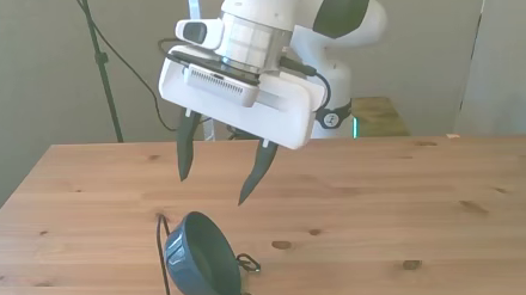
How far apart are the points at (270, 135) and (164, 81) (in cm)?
15.3
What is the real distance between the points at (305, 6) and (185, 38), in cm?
15.3
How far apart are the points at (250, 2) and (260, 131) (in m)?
0.144
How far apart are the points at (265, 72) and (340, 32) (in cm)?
12.4
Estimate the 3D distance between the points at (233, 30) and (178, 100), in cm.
12.4
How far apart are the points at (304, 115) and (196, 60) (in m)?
0.146
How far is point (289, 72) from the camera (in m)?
0.542
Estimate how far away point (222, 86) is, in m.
0.563
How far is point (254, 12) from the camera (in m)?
0.502
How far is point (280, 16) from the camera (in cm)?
51.1
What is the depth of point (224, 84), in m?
0.562
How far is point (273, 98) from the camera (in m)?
0.544
